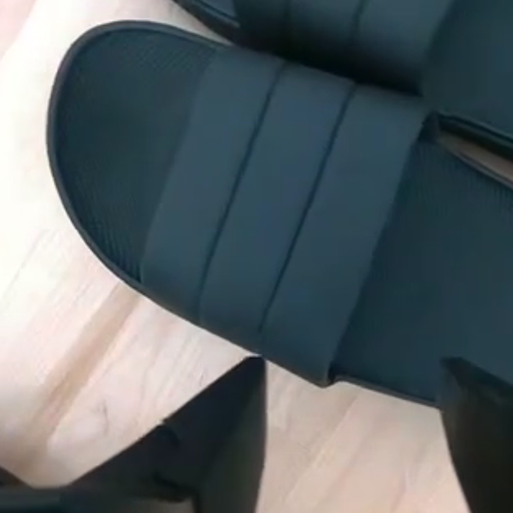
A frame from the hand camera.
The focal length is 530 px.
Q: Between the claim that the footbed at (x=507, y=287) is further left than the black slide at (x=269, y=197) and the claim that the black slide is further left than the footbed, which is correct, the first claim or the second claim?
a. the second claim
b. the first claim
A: a. the second claim
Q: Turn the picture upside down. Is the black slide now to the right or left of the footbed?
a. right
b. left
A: a. right
